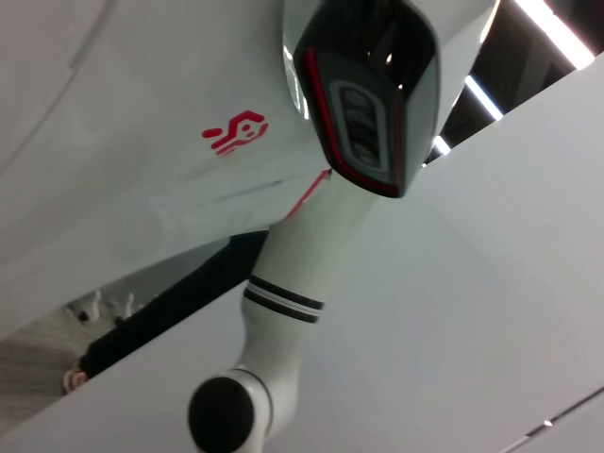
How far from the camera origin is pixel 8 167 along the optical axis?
217mm

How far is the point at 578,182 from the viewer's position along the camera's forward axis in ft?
2.661

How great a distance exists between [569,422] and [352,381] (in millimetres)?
269

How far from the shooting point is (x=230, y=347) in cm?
83.1

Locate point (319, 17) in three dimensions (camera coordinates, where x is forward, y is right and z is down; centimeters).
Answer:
(19.5, 0.4, -7.2)

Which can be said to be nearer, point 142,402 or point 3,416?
point 142,402

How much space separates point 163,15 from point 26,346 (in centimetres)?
244.1

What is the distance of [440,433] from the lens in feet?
2.377

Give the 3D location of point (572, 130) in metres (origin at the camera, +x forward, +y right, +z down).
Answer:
(0.843, 0.385, -0.143)

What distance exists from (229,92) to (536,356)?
0.634 m

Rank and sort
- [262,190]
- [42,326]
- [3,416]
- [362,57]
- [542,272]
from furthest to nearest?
1. [42,326]
2. [3,416]
3. [542,272]
4. [262,190]
5. [362,57]

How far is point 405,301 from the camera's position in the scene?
799 millimetres

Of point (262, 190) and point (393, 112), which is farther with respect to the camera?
point (262, 190)

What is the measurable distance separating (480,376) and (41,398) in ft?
6.534

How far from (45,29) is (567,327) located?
2.369 ft

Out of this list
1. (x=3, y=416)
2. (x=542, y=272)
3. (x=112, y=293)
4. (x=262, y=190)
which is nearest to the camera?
(x=262, y=190)

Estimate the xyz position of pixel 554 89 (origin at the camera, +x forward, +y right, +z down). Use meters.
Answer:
(0.878, 0.374, -0.212)

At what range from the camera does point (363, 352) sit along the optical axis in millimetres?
784

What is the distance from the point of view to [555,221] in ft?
2.616

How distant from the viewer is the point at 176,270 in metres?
3.583

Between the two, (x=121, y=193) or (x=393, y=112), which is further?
(x=121, y=193)

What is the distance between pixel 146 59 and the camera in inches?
8.17

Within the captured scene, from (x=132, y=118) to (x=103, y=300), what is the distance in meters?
3.302
